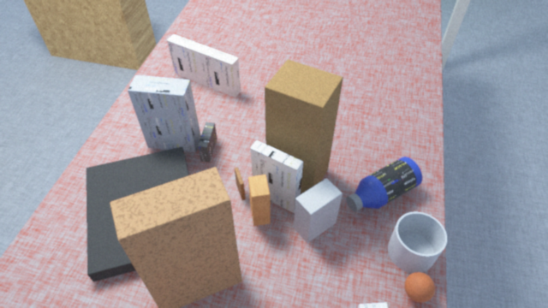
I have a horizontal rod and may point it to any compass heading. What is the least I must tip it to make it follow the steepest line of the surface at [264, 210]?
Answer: roughly 90°
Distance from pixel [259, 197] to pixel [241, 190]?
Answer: roughly 8.5 cm
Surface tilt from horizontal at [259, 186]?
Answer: roughly 0°
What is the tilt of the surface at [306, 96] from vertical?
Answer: roughly 89°
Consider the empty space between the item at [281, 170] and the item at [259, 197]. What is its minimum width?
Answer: roughly 1.0 cm
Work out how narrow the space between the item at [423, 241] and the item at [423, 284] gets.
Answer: roughly 1.0 cm
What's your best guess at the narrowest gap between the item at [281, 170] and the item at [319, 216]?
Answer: roughly 2.3 cm
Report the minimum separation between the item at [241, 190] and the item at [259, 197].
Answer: roughly 1.9 cm
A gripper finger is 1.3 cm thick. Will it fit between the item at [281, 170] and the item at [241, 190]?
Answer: yes
